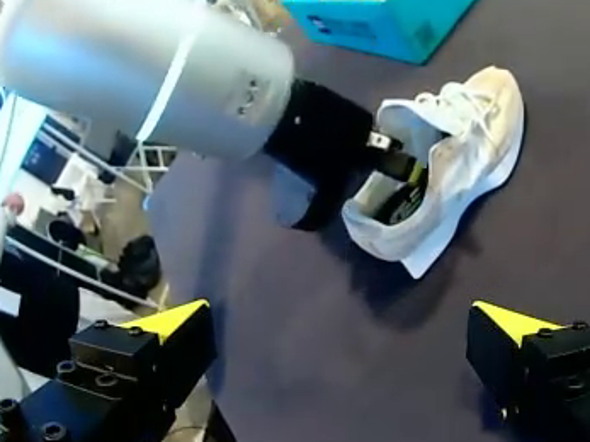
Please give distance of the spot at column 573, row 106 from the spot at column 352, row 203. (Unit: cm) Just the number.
30.9
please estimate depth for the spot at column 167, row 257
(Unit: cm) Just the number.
81.5
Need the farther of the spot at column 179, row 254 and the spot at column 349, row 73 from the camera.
spot at column 179, row 254
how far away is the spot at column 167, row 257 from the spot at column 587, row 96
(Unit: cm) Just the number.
86.8
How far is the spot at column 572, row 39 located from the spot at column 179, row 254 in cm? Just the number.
85.1
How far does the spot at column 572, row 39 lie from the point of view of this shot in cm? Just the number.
34.8
